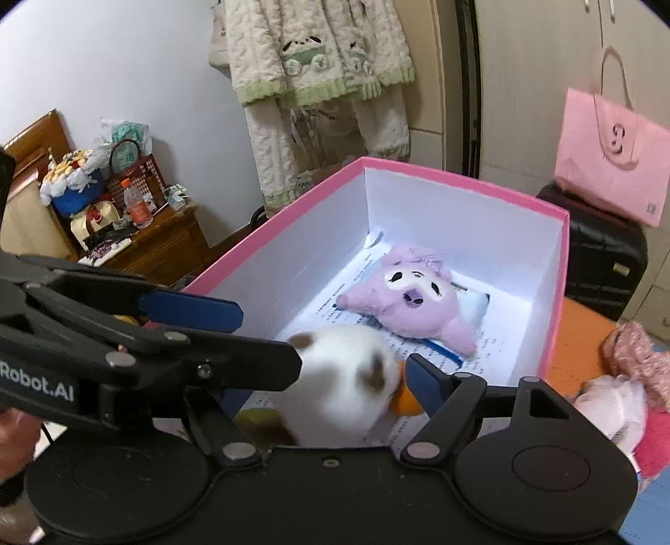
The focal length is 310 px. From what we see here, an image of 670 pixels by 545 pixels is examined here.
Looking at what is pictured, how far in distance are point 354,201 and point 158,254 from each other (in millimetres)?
846

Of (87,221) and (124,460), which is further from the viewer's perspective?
(87,221)

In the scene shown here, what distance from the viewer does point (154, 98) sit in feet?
3.069

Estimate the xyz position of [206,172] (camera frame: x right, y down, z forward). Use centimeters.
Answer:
(-55.7, -53.1, 126.8)

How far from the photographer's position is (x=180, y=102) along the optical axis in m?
1.020

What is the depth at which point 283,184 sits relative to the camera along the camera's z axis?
891 mm

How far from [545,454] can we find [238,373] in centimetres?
9.0

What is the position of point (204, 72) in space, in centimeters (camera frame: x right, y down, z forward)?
(-53.1, -92.0, 101.1)

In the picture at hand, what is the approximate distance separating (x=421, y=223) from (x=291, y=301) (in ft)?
0.489

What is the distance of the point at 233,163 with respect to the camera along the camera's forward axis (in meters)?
1.337

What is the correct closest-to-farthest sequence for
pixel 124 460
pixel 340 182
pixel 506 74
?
1. pixel 124 460
2. pixel 340 182
3. pixel 506 74

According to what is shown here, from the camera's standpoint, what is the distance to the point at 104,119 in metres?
0.835

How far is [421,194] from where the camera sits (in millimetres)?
278

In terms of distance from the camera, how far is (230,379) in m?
0.095

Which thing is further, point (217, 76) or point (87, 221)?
point (217, 76)

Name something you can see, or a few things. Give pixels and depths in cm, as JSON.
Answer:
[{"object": "box", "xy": [534, 286], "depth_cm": 25.1}]

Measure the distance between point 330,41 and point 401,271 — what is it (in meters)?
0.765

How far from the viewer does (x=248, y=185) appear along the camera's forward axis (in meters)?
1.450
